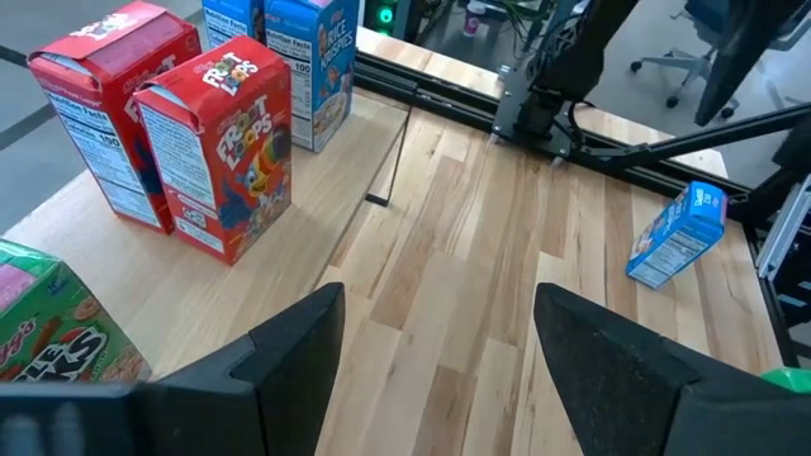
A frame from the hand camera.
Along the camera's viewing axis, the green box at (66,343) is 16 centimeters out.
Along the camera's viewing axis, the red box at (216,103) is 19 centimeters out.
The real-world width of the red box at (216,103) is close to 8 centimeters.
